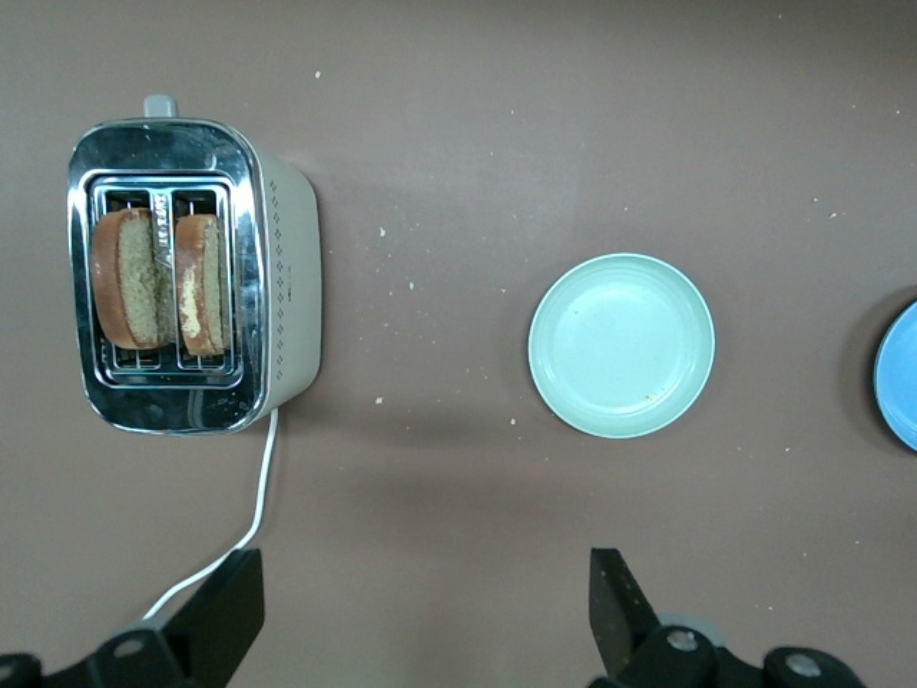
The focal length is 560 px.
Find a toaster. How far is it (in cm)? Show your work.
Position in the image: (166, 164)
Opposite edges: (187, 119), (205, 432)
Size in pixels = √((205 - 187)² + (432 - 119)²) = 314 px
Actual size ≈ 24.3 cm
Distance from the camera = focal length · actual size / size in pixels = 560 · 24.3 / 314 = 43.3 cm
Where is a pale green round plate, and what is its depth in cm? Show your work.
Position in the image: (622, 343)
Opposite edges: (529, 346), (714, 346)
Size in pixels = 714 - 529 = 185 px
Actual size ≈ 19.7 cm
Distance from the camera = focal length · actual size / size in pixels = 560 · 19.7 / 185 = 59.6 cm
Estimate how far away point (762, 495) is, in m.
0.63
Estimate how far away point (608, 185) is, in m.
0.59
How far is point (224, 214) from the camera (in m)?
0.42
